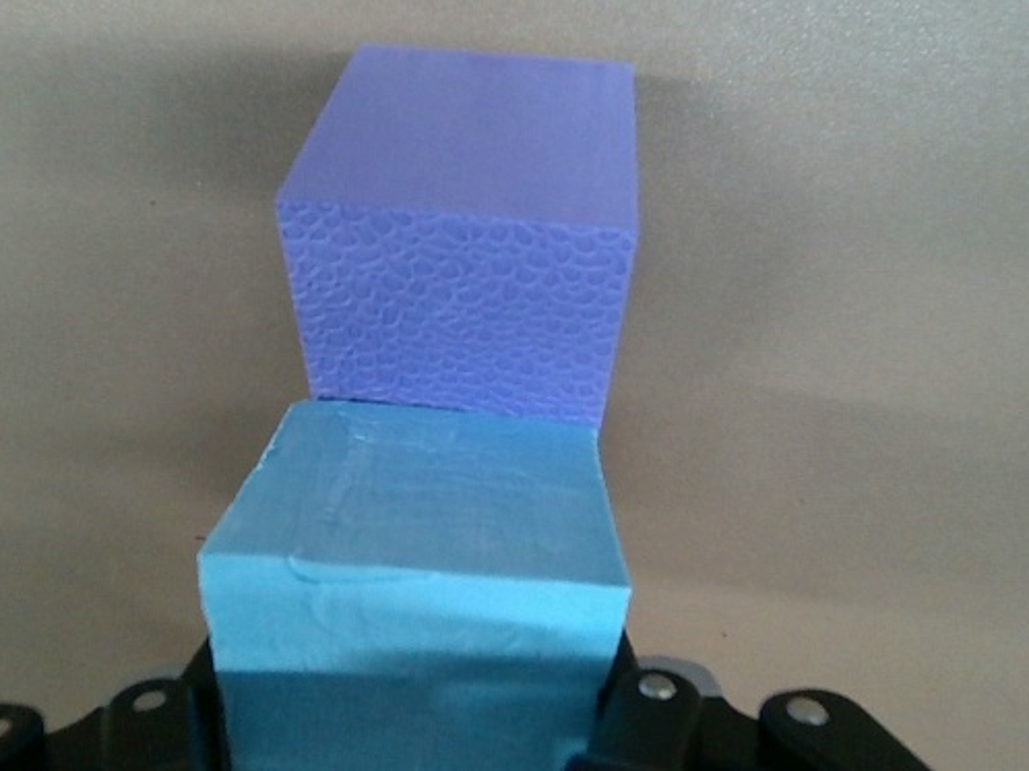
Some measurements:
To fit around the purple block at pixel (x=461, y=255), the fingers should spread 5.7 cm.
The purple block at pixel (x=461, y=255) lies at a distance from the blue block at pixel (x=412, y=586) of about 5.1 cm.
